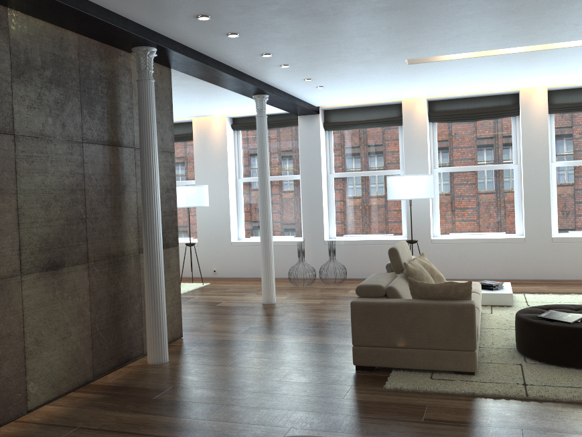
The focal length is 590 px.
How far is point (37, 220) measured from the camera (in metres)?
4.42

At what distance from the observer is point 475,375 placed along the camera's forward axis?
15.5 ft

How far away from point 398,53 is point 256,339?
11.3 feet

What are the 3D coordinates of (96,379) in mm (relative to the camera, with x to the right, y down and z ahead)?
(-1647, 1354, 5041)

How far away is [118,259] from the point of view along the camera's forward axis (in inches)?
212

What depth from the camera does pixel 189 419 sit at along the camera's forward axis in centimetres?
407

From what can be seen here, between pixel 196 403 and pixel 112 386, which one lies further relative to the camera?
pixel 112 386

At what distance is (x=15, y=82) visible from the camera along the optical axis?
4237 millimetres

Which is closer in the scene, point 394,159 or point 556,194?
point 556,194

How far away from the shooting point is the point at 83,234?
4917 millimetres

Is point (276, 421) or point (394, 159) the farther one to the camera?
point (394, 159)

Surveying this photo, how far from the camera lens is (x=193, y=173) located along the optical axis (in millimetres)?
11609

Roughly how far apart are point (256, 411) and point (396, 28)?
3575mm

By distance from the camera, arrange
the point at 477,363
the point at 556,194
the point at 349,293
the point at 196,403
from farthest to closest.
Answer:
the point at 556,194
the point at 349,293
the point at 477,363
the point at 196,403

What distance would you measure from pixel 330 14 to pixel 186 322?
4.11m

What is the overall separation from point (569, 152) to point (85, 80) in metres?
7.65

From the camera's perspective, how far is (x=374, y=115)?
10.3 meters

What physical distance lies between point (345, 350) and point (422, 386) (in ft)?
4.20

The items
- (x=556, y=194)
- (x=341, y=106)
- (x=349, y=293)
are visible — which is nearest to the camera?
(x=349, y=293)

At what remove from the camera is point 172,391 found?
4.68 metres

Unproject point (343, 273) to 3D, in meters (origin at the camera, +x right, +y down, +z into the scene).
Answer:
(0.88, 0.91, 9.86)

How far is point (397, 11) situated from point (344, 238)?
610 cm

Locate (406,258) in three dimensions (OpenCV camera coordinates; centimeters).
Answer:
(119, 41, 614)
